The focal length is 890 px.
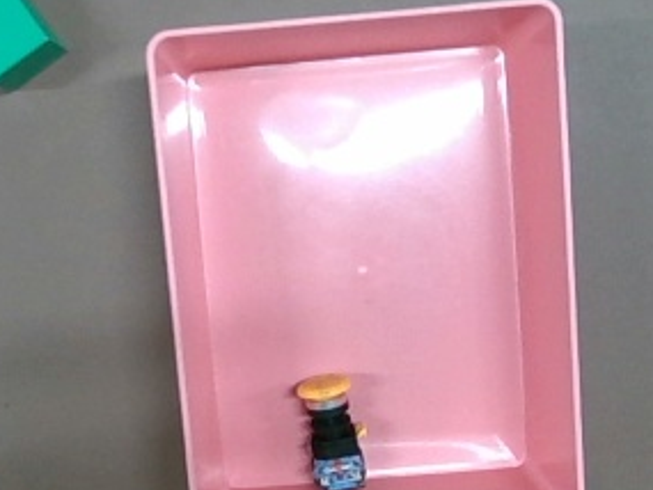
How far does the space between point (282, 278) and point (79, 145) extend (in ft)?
0.559

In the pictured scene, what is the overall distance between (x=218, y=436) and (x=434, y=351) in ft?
0.545

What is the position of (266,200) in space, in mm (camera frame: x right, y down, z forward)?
(-42, -31, 622)

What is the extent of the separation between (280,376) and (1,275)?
212 millimetres

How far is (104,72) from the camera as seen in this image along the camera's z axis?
61.4 centimetres

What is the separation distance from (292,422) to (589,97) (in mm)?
308

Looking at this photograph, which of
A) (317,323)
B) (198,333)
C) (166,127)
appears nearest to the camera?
(166,127)

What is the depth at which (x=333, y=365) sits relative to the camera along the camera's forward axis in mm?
633

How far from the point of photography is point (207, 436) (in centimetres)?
59.1

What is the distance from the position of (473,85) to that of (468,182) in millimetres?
66

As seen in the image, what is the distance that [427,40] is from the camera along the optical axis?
59.1 cm

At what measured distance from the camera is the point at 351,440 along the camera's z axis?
609 mm

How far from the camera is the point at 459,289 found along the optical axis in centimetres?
63.1

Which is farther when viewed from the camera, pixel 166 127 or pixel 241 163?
pixel 241 163

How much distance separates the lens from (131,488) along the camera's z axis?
634 mm

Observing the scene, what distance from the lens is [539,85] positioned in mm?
565

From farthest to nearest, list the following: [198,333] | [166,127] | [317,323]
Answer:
[317,323] → [198,333] → [166,127]

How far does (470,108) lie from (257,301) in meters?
0.199

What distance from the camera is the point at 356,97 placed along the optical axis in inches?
24.35

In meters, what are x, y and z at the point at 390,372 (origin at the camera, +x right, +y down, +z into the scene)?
(0.045, 0.091, 0.634)

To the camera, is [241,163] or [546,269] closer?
[546,269]

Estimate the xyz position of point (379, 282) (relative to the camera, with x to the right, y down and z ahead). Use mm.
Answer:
(36, 27, 629)
